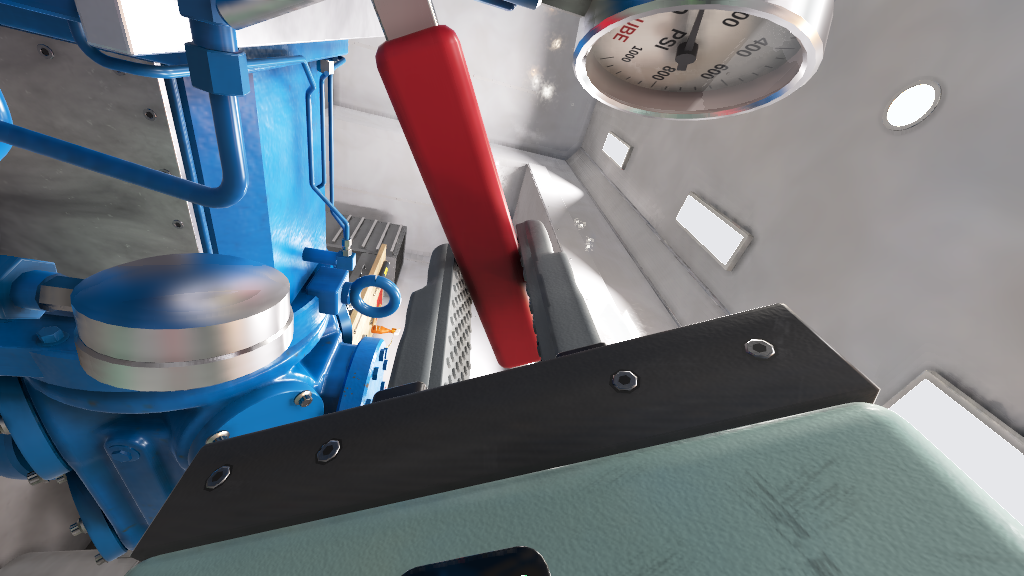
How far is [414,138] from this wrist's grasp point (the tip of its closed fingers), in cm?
5.7

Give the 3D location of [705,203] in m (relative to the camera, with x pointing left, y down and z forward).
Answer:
(-1.087, -0.475, 2.109)

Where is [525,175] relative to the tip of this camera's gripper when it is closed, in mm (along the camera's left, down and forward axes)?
(-152, -1186, 3854)

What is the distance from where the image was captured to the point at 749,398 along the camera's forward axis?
0.169 feet

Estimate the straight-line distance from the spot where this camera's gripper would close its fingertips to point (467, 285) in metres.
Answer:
0.021

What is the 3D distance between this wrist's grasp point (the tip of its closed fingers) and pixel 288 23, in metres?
0.301

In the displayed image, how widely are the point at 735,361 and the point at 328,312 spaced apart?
649 mm

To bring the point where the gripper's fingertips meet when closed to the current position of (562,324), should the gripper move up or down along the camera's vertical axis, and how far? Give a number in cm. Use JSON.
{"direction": "down", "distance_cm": 2.3}

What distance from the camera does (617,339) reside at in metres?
1.748

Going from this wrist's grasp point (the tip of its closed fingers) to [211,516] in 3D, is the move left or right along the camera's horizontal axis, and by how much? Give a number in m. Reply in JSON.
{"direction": "left", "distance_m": 0.039}

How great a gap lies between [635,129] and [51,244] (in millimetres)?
3418

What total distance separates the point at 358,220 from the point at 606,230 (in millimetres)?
2497

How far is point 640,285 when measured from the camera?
2.300 m

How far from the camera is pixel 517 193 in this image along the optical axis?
4.167m

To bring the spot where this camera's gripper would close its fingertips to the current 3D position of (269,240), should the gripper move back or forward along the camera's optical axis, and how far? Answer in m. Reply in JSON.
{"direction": "forward", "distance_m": 0.312}

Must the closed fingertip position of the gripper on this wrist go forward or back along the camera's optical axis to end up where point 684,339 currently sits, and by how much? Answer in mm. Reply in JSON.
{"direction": "back", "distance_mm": 89}

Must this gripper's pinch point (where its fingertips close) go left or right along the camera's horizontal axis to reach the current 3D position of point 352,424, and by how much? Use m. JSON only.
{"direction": "left", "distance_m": 0.021}

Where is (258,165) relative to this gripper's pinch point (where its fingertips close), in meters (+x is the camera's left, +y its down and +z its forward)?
(0.270, -0.120, 0.260)

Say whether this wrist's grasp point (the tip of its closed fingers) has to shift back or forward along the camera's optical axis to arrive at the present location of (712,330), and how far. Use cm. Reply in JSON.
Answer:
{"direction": "back", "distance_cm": 8.9}

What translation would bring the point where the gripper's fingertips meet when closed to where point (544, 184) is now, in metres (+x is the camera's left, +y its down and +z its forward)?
(-0.309, -0.945, 3.327)
